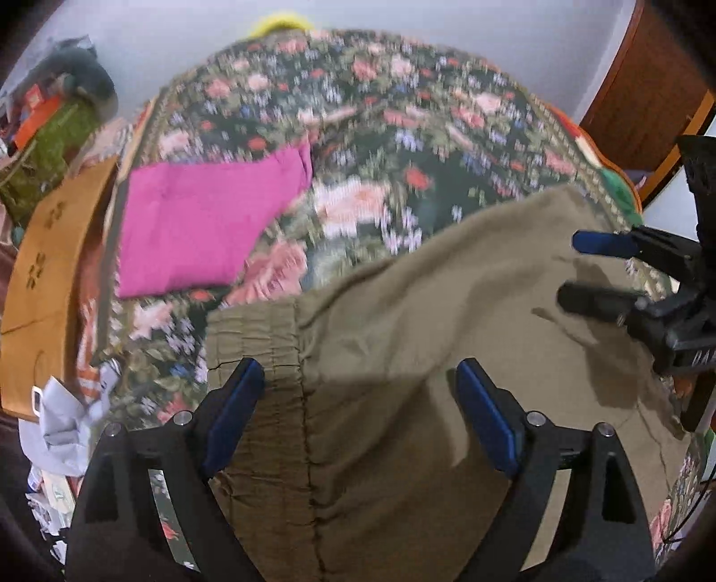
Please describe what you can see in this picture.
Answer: Black grippers with blue pads are held over a bed with a dark floral cover, where an olive-brown garment with a gathered band is spread out near a bright pink folded cloth.
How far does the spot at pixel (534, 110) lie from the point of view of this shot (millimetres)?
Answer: 334
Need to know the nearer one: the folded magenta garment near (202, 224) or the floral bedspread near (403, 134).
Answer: floral bedspread
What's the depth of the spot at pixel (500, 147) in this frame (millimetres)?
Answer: 308
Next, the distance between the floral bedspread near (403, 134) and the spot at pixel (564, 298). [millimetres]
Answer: 186
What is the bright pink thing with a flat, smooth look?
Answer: A folded piece of cloth
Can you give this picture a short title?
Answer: Clothes on a floral bed
